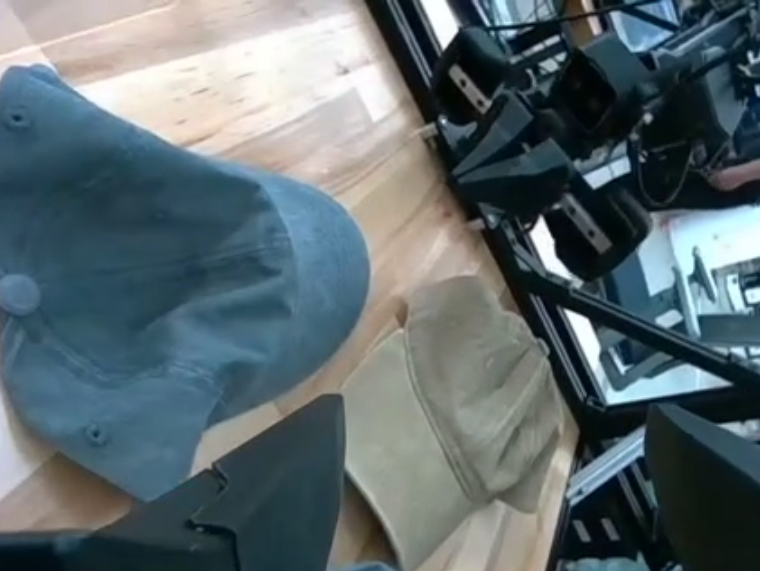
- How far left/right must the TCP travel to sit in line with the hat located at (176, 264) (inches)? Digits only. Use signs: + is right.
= -6.2
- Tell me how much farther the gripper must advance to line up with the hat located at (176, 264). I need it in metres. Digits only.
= 0.191
